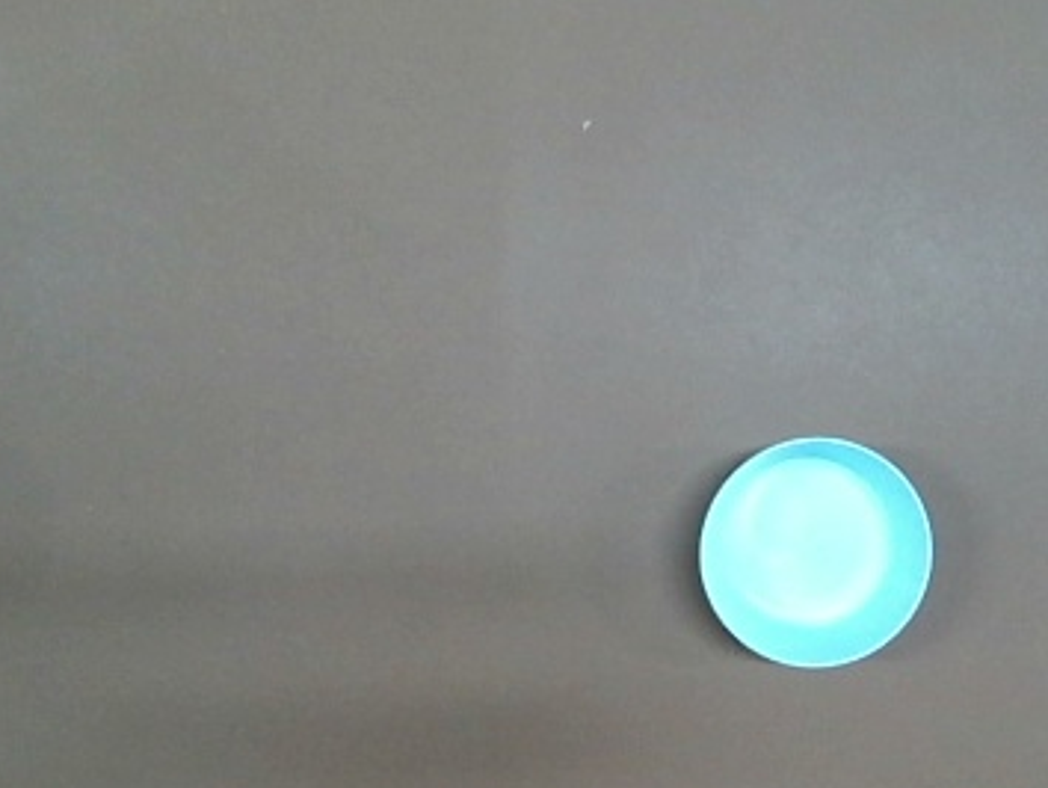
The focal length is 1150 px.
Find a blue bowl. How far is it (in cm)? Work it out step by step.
Location: (815, 534)
Edges: (700, 553), (931, 553)
Size in the image = 931 - 700 = 231 px
Physical size ≈ 12.3 cm
Distance from the camera = focal length × physical size / size in the image = 1150 × 12.3 / 231 = 61.2 cm
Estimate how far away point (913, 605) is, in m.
0.608
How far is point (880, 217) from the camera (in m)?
0.613
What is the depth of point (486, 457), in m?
0.629
